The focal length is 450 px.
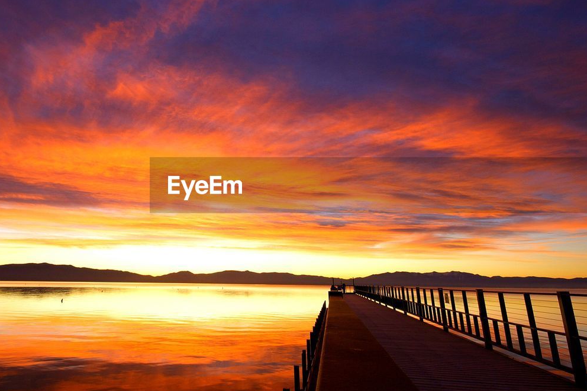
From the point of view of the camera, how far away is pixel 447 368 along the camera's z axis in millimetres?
9288

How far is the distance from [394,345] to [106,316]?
4530cm

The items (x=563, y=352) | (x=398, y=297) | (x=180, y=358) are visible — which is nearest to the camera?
(x=180, y=358)

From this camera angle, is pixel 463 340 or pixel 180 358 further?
pixel 180 358

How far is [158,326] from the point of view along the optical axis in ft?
131

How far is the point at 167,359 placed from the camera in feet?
76.7

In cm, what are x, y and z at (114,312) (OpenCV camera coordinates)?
(-2247, 1477, 5488)

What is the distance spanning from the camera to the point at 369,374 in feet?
24.3

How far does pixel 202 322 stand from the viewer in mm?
43737

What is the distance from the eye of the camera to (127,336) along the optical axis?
3194cm

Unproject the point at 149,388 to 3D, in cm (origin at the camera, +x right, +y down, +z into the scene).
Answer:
(-560, 753, 1713)

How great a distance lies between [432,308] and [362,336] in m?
8.08

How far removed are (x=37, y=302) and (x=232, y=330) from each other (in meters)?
53.9

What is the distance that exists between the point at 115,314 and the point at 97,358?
102ft

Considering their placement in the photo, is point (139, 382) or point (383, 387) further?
point (139, 382)

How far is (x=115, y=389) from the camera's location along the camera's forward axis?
16.9 meters

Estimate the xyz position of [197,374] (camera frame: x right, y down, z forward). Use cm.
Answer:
(-429, 803, 1987)

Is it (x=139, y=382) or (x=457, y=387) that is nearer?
(x=457, y=387)

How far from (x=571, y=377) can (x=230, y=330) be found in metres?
29.3

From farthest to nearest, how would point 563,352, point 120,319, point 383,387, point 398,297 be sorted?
point 120,319
point 398,297
point 563,352
point 383,387

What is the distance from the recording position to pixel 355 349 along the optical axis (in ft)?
33.5

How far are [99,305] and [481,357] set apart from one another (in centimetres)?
6977

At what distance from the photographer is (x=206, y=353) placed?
25234mm
